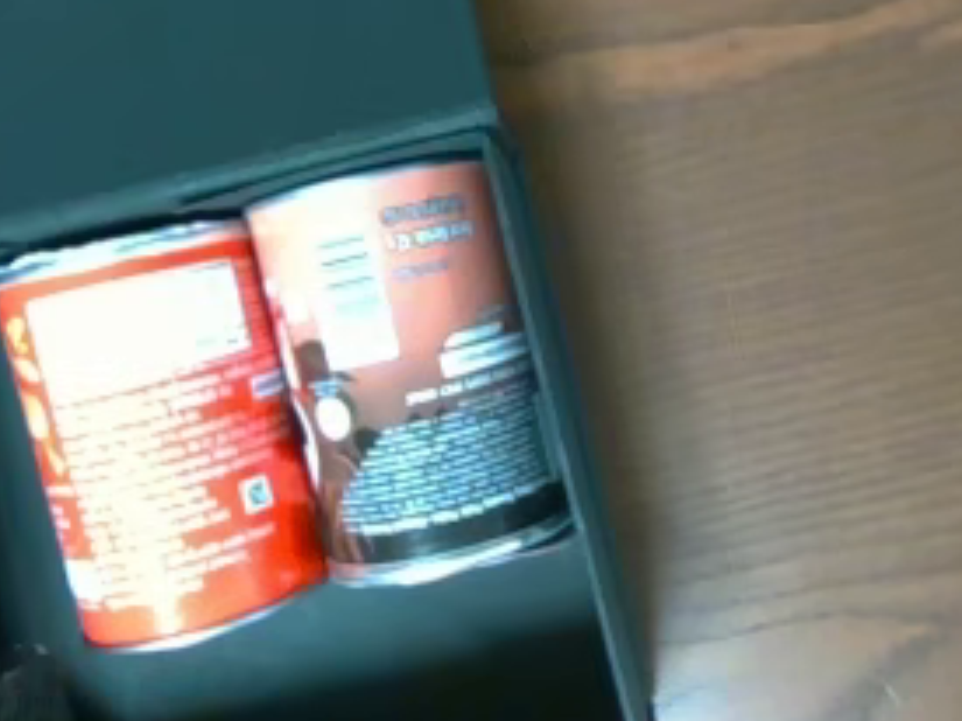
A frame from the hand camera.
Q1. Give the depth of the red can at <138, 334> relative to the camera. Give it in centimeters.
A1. approximately 27.9 cm

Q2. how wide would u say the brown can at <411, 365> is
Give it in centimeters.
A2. approximately 6.1 cm

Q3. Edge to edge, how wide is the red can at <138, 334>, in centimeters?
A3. approximately 6.2 cm

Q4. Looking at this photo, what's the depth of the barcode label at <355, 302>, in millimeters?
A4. approximately 278 mm

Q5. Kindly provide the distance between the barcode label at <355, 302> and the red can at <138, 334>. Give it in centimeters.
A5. approximately 5.4 cm

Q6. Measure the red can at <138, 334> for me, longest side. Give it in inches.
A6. approximately 3.9 in

